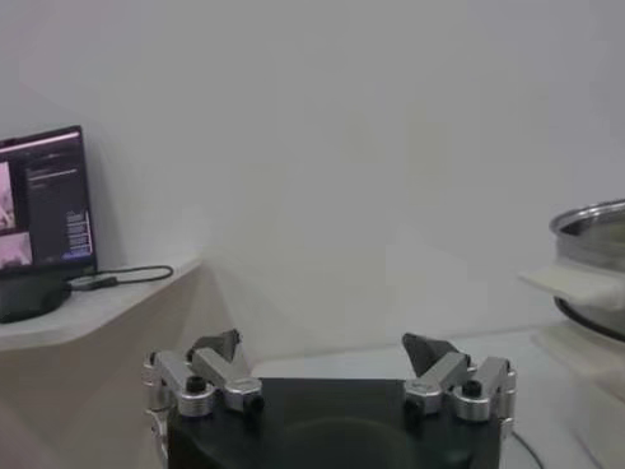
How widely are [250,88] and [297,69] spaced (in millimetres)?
85

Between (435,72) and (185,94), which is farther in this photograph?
(185,94)

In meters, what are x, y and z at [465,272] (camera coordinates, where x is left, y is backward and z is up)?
(-0.251, -0.692, -0.062)

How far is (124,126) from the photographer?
2.438 ft

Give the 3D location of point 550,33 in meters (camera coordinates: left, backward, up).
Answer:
(-0.359, -0.632, 0.302)

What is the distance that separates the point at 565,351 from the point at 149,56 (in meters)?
0.741

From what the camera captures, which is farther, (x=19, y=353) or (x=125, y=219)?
(x=19, y=353)

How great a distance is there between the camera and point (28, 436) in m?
0.848

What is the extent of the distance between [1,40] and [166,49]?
0.324m

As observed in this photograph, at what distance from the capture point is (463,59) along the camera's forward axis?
2.143ft

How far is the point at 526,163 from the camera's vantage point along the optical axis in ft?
2.164

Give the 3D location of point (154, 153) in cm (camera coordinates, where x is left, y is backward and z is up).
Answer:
(28.2, -74.1, 14.4)

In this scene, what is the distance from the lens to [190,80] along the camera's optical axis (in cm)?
71.7

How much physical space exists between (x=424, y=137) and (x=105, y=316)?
52.6 cm

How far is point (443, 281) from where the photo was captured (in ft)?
2.290

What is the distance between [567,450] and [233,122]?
634 millimetres

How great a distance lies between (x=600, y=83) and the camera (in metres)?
0.632

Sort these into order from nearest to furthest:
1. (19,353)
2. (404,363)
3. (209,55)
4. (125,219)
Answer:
1. (404,363)
2. (209,55)
3. (125,219)
4. (19,353)

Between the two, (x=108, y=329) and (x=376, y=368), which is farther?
(x=108, y=329)

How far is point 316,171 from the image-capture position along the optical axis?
705mm

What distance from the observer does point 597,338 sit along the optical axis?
33.3 cm

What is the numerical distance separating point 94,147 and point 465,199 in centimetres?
65.7

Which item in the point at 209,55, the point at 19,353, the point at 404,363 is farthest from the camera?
the point at 19,353
